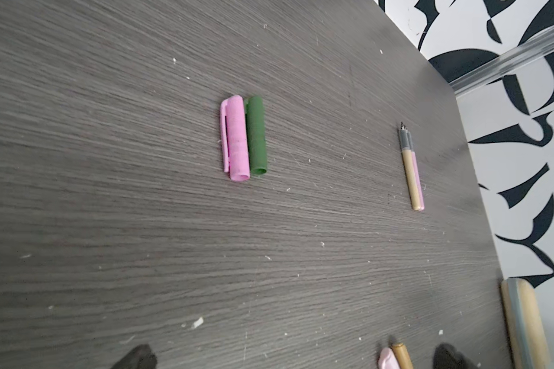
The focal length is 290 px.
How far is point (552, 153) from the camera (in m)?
0.646
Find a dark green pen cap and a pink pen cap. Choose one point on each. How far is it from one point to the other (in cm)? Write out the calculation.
Dark green pen cap: at (255, 121), depth ~ 21.5 cm
Pink pen cap: at (232, 110), depth ~ 20.4 cm
Gap across the image ~ 1.5 cm
Depth gap = 21.5 - 20.4 = 1.1 cm
Distance = sqrt(gap across the image**2 + depth gap**2) = sqrt(1.5**2 + 1.1**2) = 1.9 cm
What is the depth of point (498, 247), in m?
0.699
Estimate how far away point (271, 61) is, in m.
0.266
